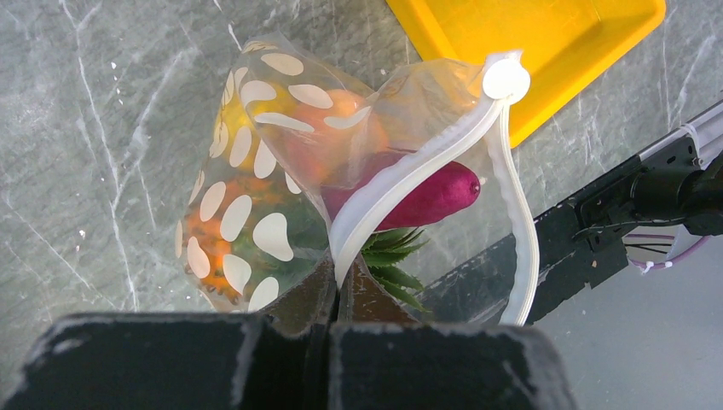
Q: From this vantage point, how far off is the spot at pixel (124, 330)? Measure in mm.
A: 33 mm
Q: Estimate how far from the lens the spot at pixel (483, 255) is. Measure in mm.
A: 420 mm
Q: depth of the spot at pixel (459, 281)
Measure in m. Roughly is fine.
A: 0.41 m
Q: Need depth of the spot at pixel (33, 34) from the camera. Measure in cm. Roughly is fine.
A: 29 cm
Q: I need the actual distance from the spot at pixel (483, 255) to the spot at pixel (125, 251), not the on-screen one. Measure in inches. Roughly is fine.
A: 14 in
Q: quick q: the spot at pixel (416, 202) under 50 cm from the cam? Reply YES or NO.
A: YES
